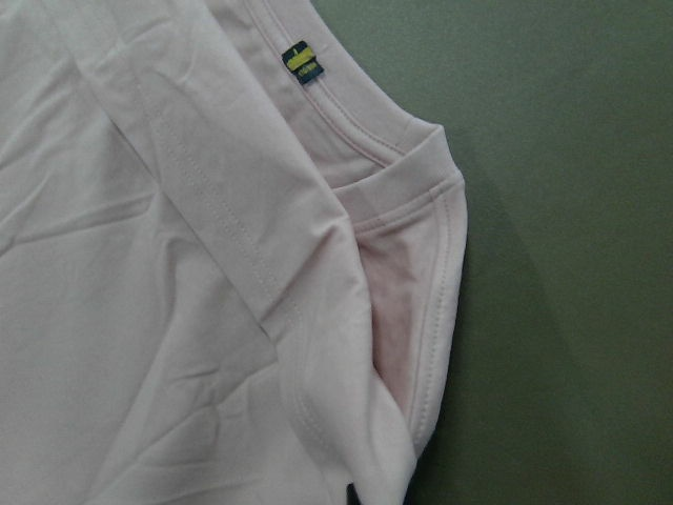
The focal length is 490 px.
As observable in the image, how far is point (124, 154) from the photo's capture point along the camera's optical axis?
215 millimetres

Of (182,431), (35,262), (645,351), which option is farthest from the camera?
(35,262)

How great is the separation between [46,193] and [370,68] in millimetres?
155

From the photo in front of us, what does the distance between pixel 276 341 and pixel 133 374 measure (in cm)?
6.6

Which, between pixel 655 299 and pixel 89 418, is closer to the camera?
pixel 655 299

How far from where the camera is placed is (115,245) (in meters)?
0.216

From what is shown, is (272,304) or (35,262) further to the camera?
(35,262)

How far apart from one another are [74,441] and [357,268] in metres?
0.148

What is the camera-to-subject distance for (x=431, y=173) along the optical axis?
193mm

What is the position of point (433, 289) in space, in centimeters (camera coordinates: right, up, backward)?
(3.7, -1.5, -18.9)

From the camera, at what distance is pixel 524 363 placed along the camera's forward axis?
0.614 feet

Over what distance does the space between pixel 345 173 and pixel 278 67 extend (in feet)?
0.179

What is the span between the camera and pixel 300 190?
0.640ft

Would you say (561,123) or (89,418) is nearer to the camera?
(561,123)

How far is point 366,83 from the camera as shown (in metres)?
0.200

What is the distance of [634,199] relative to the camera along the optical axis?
183 millimetres

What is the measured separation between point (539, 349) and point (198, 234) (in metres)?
0.146

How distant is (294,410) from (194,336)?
0.175 ft

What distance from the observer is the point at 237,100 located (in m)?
0.199

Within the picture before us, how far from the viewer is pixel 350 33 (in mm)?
203

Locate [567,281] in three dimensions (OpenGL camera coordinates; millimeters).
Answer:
(88, -12, -186)

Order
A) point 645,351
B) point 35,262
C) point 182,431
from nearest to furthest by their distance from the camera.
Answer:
point 645,351 < point 182,431 < point 35,262

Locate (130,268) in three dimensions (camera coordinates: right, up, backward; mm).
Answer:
(-91, -8, -214)
